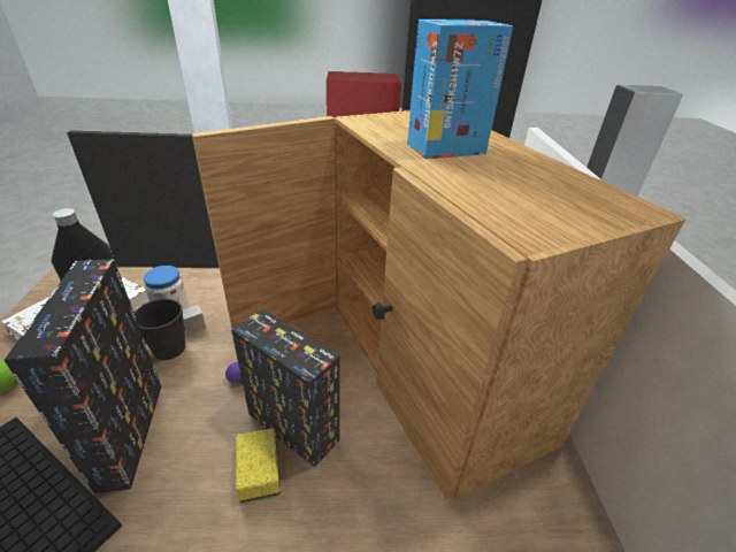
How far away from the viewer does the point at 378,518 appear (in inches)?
23.99

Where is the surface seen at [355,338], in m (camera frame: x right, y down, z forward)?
(-0.026, 0.136, 0.907)

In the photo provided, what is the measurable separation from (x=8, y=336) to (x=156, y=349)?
0.348 metres

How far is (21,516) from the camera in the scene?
57.6 cm

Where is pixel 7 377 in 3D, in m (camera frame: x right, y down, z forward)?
(-0.641, 0.181, 0.742)

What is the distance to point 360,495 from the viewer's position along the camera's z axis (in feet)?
2.084

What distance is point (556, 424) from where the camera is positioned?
0.645 metres

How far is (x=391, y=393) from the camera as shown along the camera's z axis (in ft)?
2.434

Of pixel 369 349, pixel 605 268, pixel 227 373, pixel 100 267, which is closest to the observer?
pixel 605 268

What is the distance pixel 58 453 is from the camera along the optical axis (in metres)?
0.670

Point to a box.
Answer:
(90,374)

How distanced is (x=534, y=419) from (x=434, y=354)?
179 mm

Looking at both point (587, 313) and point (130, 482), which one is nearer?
point (587, 313)

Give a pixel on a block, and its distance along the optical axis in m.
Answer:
(193,320), 0.887 m

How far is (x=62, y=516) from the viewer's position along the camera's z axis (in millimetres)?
578

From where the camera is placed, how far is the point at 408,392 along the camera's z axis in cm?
67.0

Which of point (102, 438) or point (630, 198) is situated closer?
point (630, 198)

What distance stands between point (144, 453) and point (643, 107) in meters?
1.877

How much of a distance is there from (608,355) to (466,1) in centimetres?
216.0
